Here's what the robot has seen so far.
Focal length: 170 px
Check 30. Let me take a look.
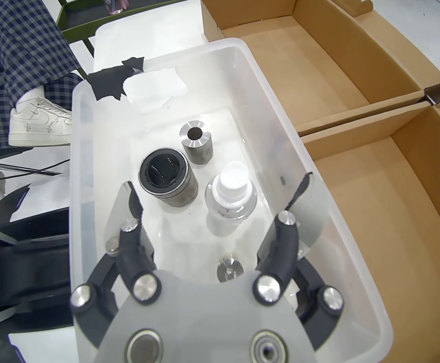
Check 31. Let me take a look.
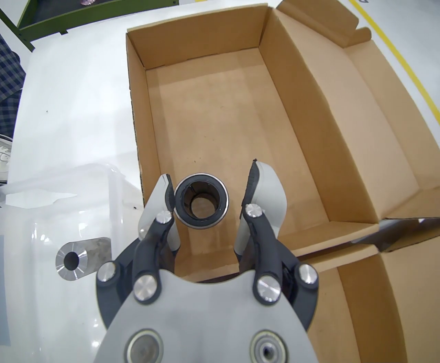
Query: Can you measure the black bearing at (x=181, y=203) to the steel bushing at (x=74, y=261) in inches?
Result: Around 5.0 in
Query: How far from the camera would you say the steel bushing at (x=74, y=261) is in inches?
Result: Around 6.1 in
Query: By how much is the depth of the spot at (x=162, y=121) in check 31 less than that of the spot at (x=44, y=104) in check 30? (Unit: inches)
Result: 4.7 in
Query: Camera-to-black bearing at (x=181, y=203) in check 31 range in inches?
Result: Around 5.8 in
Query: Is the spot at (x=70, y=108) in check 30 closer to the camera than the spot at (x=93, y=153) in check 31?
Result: No
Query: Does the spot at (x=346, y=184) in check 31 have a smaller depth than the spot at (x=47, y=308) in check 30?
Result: Yes
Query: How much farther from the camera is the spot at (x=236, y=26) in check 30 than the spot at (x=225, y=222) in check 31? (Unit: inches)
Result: 5.2 in
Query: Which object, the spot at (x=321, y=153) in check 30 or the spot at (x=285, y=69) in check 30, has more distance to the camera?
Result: The spot at (x=285, y=69) in check 30
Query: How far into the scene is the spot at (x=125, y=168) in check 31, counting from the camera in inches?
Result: Around 9.1 in
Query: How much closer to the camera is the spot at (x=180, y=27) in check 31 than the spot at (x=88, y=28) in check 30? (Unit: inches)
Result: 16.0 in
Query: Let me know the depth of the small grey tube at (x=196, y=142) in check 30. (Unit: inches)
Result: Around 7.5 in
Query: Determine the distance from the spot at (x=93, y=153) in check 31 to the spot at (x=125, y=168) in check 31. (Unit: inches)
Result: Around 2.3 in
